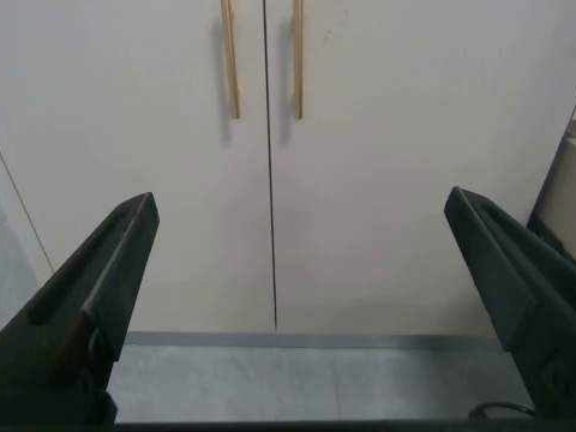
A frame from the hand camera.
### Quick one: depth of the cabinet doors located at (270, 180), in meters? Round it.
I'd say 0.59 meters.

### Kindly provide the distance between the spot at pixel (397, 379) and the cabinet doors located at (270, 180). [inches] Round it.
Approximately 20 inches.

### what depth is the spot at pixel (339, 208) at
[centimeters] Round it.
Close to 61 centimeters.

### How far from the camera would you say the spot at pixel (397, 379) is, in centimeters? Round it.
Close to 81 centimeters.

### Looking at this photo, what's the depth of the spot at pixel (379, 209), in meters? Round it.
It's roughly 0.61 meters from the lens.

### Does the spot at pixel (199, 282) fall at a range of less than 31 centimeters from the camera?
No.

